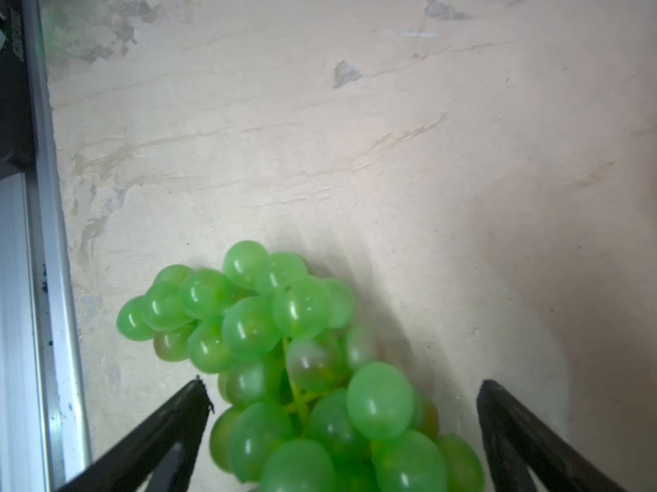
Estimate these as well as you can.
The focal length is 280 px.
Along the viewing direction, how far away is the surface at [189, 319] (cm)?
11.5 cm
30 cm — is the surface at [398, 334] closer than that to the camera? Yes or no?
Yes
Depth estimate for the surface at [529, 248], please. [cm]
12.2 cm
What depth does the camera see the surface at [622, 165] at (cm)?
12.5 cm
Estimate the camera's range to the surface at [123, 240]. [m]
0.154 m
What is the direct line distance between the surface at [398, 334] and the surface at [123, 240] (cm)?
14.9 cm
